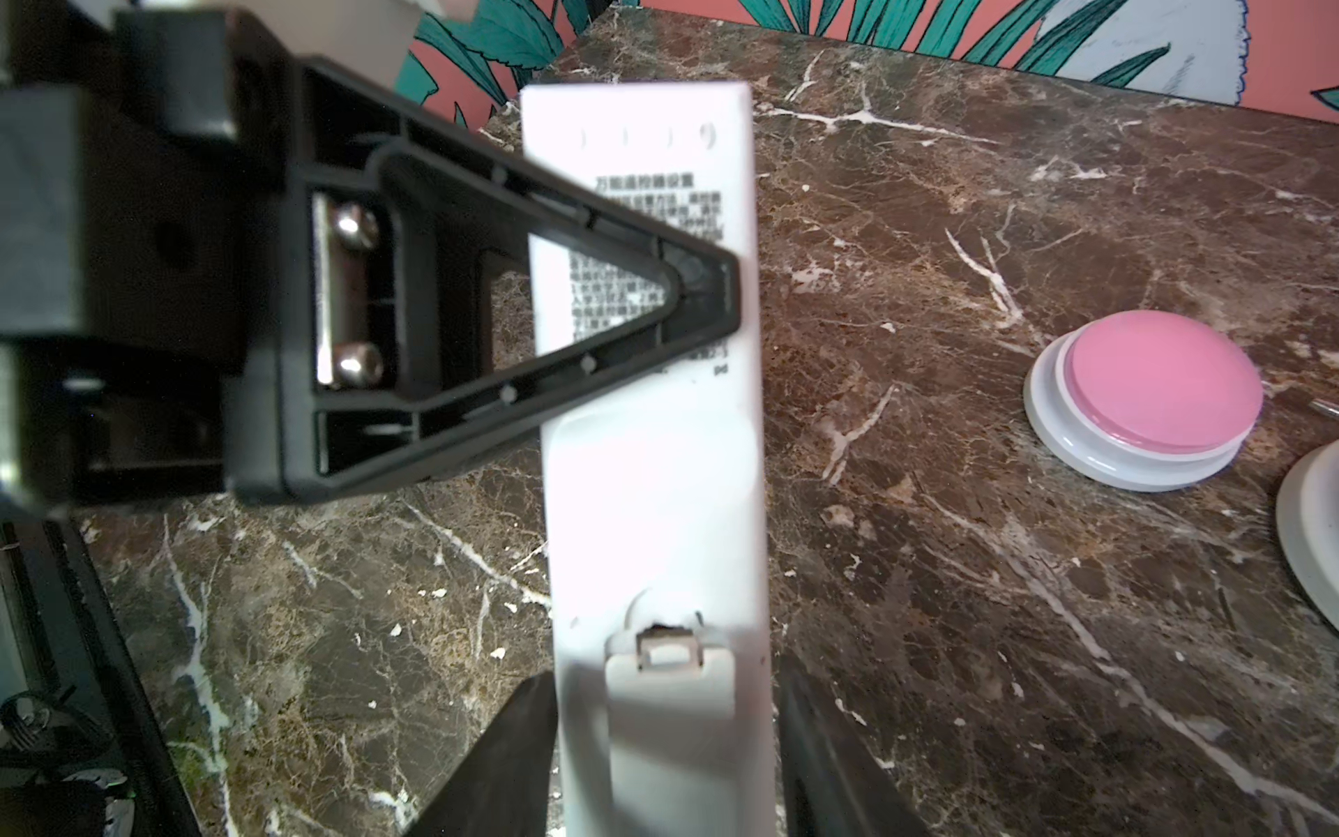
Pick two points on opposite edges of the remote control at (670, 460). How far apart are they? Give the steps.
Real size ≈ 4.3 cm
Edges: (542, 466), (763, 456)
Size in pixels = √((763 − 542)² + (466 − 456)²) = 221 px
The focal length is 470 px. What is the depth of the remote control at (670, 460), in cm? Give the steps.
Depth = focal length × real size / size in pixels = 470 × 4.3 / 221 = 9.1 cm
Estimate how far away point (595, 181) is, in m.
0.090
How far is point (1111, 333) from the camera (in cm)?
23.1
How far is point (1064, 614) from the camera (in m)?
0.215
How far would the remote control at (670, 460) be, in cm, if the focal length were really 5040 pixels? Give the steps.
Depth = focal length × real size / size in pixels = 5040 × 4.3 / 221 = 98.1 cm
